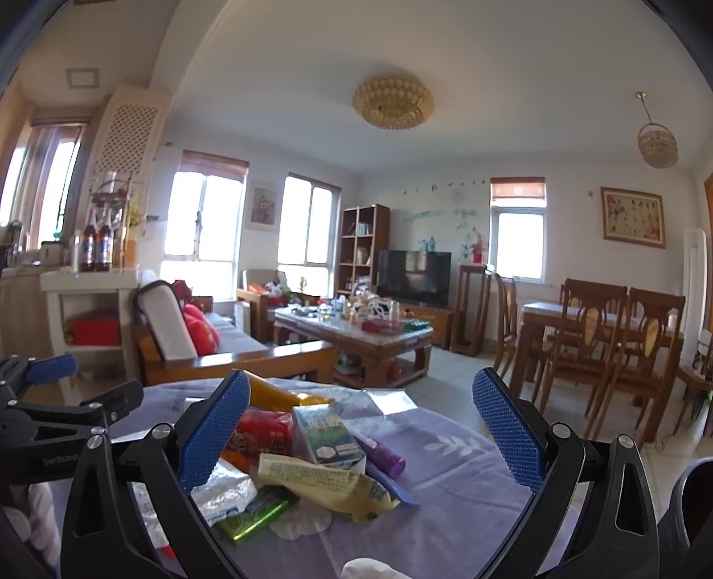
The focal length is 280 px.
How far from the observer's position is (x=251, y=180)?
3.445 metres

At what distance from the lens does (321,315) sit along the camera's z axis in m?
2.482

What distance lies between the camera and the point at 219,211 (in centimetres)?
319.4

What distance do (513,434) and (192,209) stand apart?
3748mm

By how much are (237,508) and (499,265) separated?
3808mm

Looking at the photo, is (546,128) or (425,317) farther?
(425,317)

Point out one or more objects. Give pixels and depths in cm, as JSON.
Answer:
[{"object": "purple tube", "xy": [386, 457], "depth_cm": 24.4}, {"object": "crumpled yellow wrapper", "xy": [321, 483], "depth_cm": 17.0}, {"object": "green packet", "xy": [256, 519], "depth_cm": 14.6}]

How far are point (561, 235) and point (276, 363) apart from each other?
11.295 ft

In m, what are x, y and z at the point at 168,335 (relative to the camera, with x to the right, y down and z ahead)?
(-0.681, 0.132, 0.820)

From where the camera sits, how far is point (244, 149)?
3268 millimetres

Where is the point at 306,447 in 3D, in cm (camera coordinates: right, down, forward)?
(-4.6, 13.4, 22.1)

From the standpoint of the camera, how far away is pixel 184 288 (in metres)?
2.323

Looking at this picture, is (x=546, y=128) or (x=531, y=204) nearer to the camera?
(x=546, y=128)

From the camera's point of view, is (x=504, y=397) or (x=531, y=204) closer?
(x=504, y=397)

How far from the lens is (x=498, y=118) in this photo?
2237 millimetres

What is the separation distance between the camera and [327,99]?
2.371 metres

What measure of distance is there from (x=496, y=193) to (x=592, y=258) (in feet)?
5.211

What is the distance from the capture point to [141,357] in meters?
0.766
